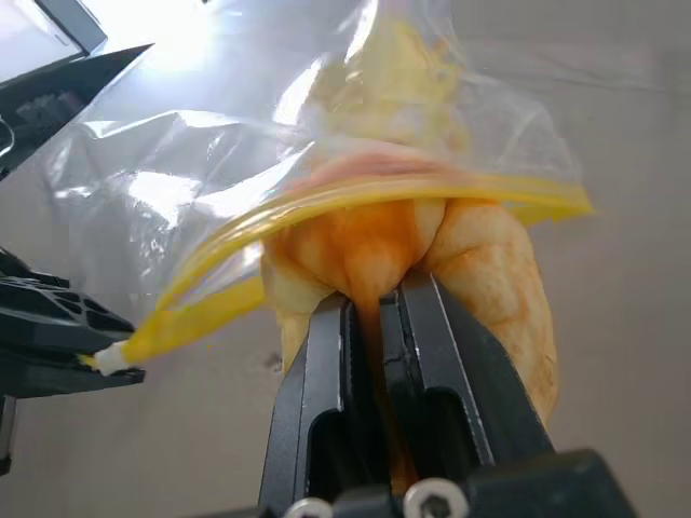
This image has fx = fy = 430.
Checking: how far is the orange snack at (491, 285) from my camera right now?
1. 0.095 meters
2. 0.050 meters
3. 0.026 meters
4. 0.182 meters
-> 1
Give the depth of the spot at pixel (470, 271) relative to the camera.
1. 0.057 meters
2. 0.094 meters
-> 2
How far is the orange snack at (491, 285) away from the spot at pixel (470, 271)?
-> 0.006 meters.
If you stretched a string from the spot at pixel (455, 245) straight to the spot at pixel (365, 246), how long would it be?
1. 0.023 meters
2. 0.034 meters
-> 1
